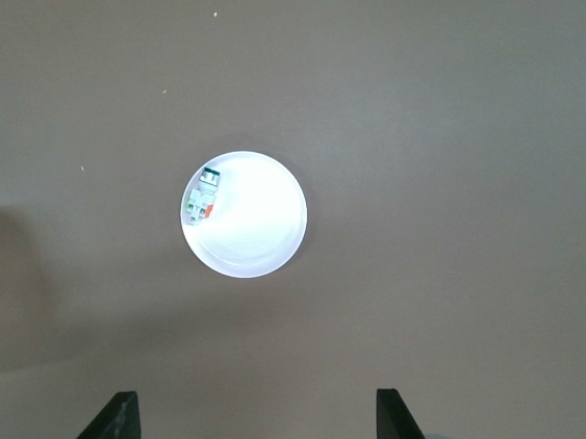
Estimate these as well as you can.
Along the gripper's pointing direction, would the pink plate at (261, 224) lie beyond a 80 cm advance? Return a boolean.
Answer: False
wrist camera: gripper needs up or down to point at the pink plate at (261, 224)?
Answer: up
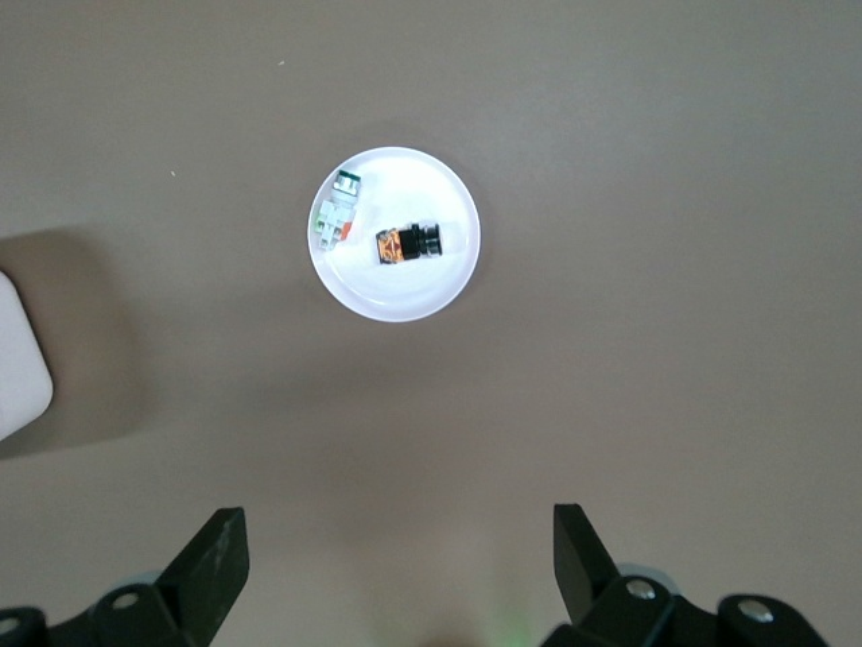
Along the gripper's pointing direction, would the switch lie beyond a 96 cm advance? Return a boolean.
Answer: False
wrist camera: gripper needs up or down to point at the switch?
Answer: up
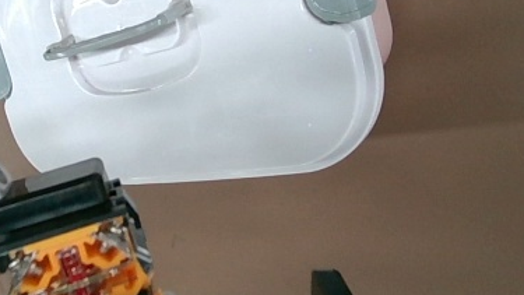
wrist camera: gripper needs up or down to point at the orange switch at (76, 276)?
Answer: up
